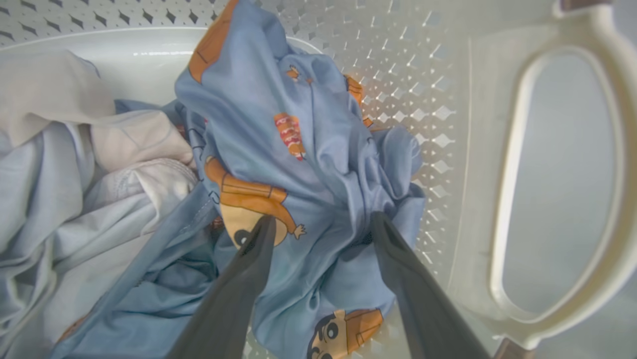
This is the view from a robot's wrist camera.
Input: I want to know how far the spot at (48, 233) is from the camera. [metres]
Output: about 0.09m
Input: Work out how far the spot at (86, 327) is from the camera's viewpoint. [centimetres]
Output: about 10cm
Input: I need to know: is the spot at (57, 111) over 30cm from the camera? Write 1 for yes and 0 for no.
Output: 0
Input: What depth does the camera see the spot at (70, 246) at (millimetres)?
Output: about 94mm
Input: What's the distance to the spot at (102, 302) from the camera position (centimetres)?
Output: about 11cm
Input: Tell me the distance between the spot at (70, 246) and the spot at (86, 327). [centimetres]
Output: about 4cm
